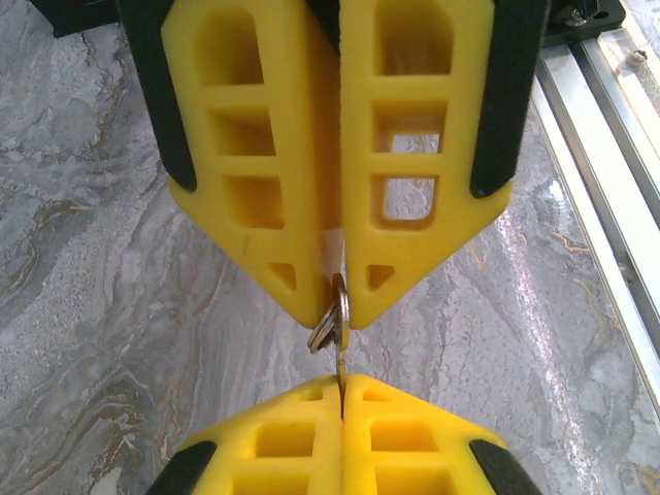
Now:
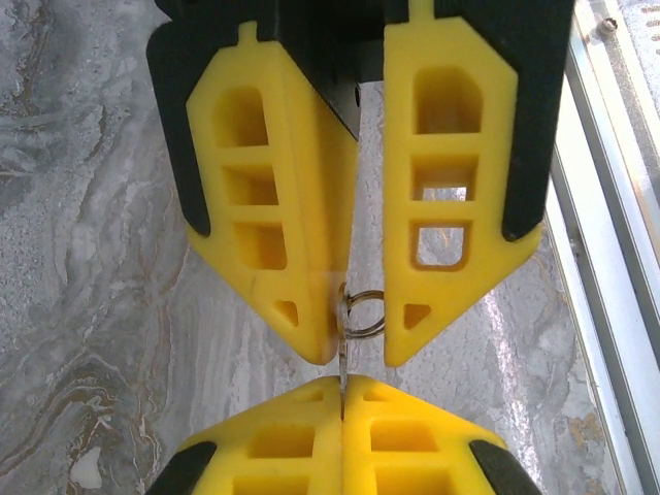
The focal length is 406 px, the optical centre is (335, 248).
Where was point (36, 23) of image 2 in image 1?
[117, 89]
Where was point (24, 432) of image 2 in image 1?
[54, 447]
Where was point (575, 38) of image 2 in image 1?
[604, 71]
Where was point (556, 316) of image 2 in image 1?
[609, 344]
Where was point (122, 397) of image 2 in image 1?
[148, 416]
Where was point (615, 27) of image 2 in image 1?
[644, 57]
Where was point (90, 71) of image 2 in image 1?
hidden
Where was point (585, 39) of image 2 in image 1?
[614, 72]
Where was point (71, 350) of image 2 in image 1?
[107, 366]
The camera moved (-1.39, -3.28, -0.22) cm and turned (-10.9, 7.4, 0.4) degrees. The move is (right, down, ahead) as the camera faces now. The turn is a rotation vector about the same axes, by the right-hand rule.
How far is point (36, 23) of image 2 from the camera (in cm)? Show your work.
Match in image 1: (117, 89)
Lens distortion: small
With the camera's turn undone = (117, 89) rotated by (10.9, -7.4, -0.4) degrees = (13, -27)
Disparity in y = -27 - 23 = -50 px
Pixels from centre = -27 - 248 = -275 px
Depth = (focal length · move down - pixels from centre · move ahead) / disparity = (406 · (-3.28) - (-275) · (-0.22)) / (-50) = (-1331.68 - 60.5) / (-50) = -1392.18 / (-50) = 27.8 cm
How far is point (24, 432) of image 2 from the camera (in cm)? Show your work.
Match in image 1: (54, 447)
Lens distortion: small
With the camera's turn undone = (54, 447) rotated by (10.9, -7.4, -0.4) degrees = (-4, 375)
Disparity in y = 375 - 432 = -57 px
Pixels from centre = 375 - 248 = 127 px
Depth = (focal length · move down - pixels from centre · move ahead) / disparity = (406 · (-3.28) - 127 · (-0.22)) / (-57) = (-1331.68 - (-27.94)) / (-57) = -1303.74 / (-57) = 22.9 cm
